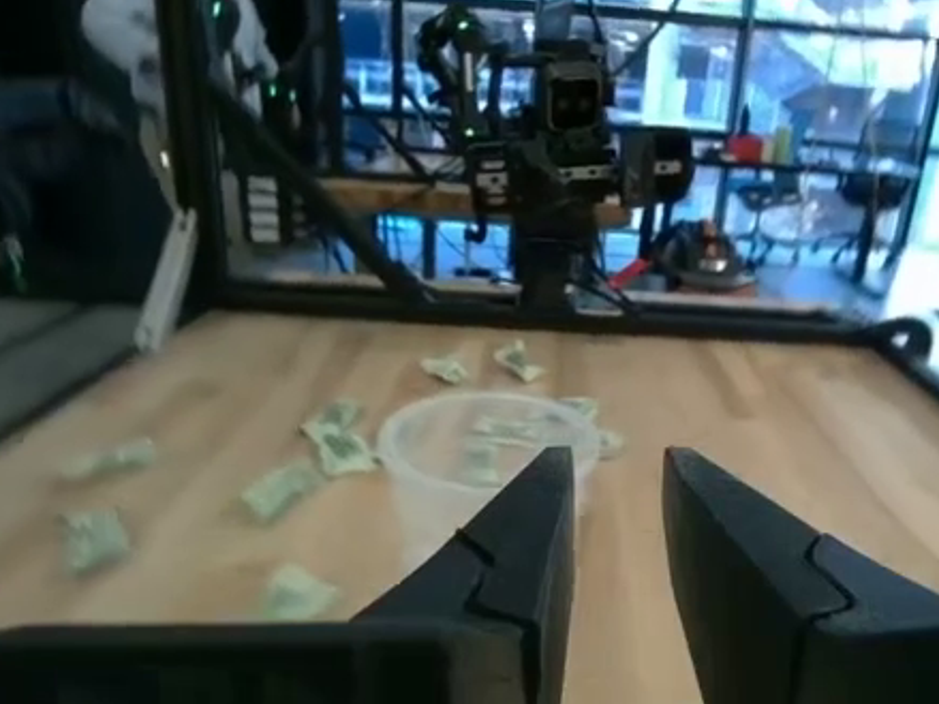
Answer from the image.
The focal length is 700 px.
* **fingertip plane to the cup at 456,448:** 0.24 m.
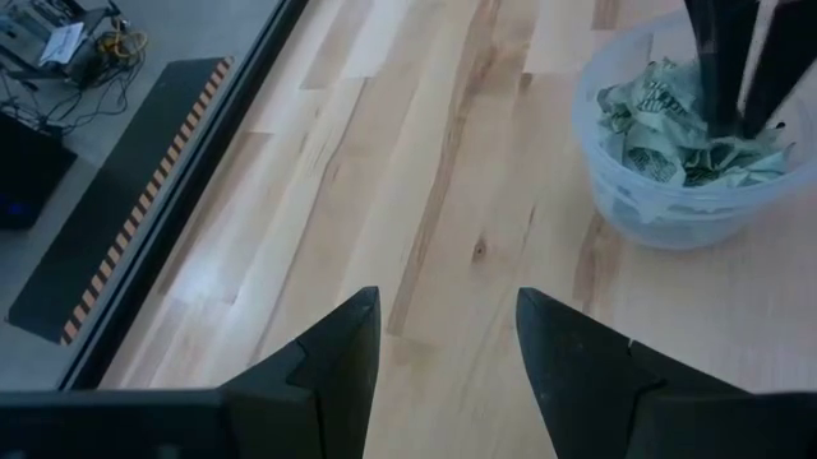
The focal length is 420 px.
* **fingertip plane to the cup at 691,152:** 0.09 m.
